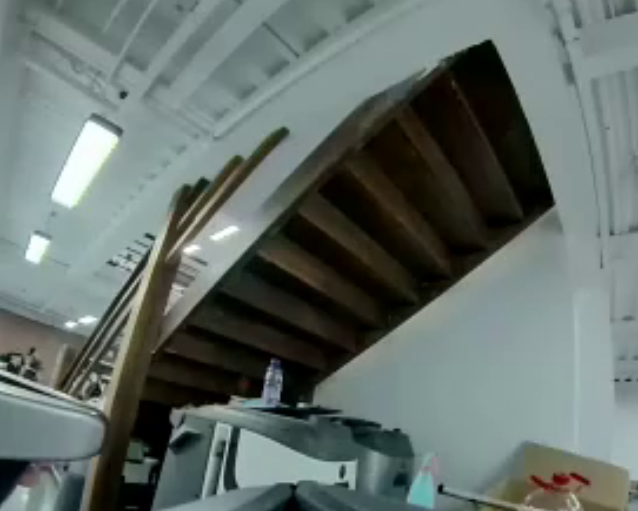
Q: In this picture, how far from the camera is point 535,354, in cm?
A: Approximately 184.4 centimeters
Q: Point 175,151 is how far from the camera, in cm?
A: Approximately 227.9 centimeters
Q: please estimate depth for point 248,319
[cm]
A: Approximately 205.5 centimeters
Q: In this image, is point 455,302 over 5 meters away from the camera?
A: No
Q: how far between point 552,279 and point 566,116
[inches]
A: Approximately 39.8 inches
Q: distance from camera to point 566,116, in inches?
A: Approximately 54.1 inches
